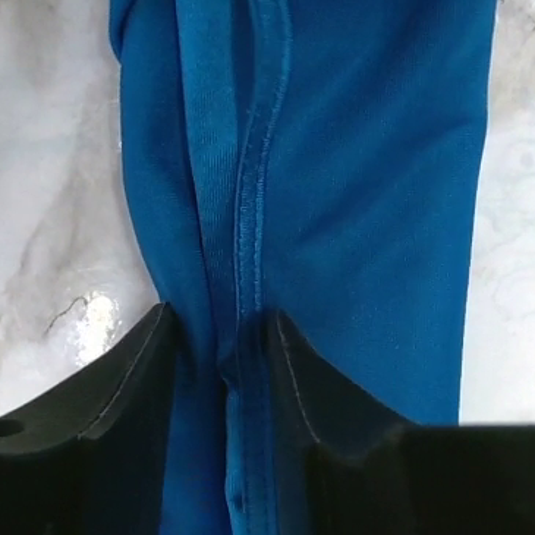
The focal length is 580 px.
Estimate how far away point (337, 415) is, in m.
0.079
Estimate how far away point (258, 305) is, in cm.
14.9
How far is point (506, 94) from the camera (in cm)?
14.7
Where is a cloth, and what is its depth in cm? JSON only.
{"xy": [307, 107], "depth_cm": 14.0}
